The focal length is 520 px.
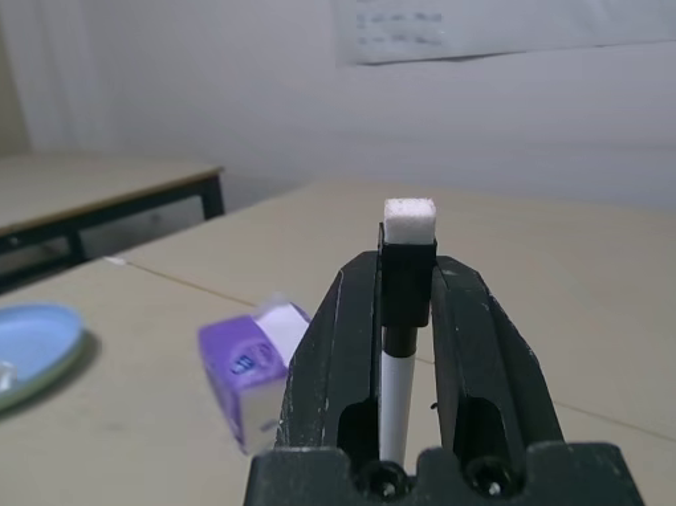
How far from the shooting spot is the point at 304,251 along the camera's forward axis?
2.709ft

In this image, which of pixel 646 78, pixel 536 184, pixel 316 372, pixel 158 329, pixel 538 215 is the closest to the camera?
pixel 316 372

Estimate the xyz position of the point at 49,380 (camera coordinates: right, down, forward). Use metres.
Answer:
(-0.296, 0.131, 0.547)

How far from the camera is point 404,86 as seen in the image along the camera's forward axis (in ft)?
4.578

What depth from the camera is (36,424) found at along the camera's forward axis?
0.483m

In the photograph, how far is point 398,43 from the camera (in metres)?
1.359

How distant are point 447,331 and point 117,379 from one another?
1.695 ft

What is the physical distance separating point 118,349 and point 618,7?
3.634 feet

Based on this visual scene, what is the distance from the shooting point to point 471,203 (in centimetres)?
98.2

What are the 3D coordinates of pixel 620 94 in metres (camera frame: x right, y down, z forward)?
(0.603, -0.337, 1.076)

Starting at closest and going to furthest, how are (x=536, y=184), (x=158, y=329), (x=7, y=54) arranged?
(x=158, y=329), (x=536, y=184), (x=7, y=54)

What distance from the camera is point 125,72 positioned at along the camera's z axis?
7.200 ft

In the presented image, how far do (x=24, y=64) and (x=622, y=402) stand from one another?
271.2 cm

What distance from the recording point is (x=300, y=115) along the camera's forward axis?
167.7 centimetres

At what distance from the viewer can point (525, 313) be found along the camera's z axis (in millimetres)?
578

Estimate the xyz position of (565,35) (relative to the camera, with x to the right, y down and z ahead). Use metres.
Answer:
(0.497, -0.477, 1.103)

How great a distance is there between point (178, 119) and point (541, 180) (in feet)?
4.791

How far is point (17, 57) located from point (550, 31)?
2.303 metres

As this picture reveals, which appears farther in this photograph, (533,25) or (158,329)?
(533,25)

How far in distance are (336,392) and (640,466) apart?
373 millimetres

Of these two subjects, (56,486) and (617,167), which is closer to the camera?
(56,486)

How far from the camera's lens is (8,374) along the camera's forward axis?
506 millimetres

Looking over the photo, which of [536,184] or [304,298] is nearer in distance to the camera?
[304,298]
